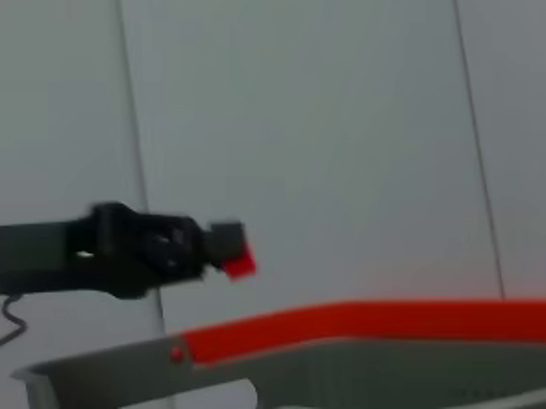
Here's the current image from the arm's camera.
Prompt: What is the distance between the camera and point x=13, y=321?
Response: 91.0 centimetres.

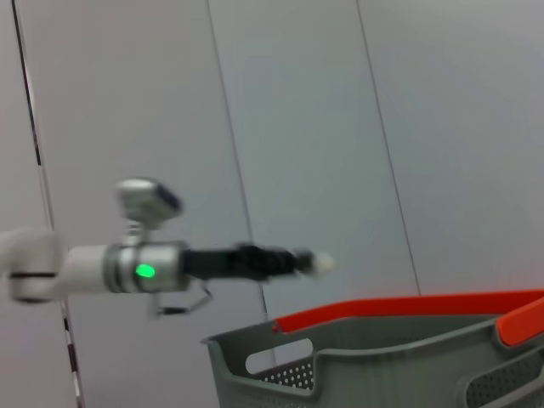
Prompt: What is the distance between the camera and point x=355, y=115?
Response: 77.7 centimetres.

